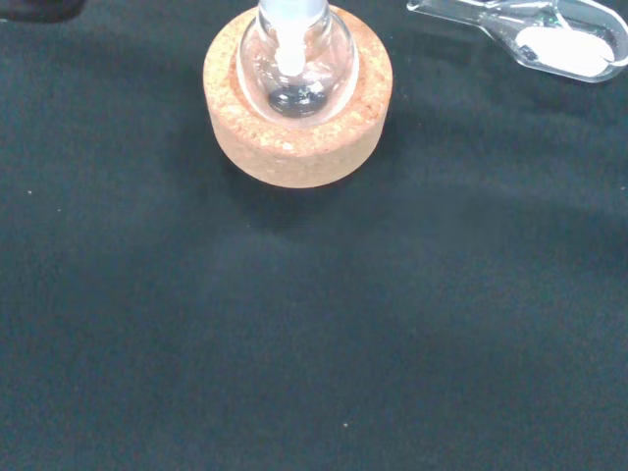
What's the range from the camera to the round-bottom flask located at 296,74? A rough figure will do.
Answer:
0.24 m.
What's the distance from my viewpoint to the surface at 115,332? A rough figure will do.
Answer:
0.23 m.
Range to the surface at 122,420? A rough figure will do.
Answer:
0.22 m.
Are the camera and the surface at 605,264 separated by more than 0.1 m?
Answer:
Yes.
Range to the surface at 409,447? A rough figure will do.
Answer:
0.22 m.
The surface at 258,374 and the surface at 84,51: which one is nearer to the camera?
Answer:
The surface at 258,374.
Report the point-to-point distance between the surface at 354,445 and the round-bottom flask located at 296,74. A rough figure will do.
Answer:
0.14 m.
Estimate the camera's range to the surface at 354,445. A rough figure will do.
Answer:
0.22 m.
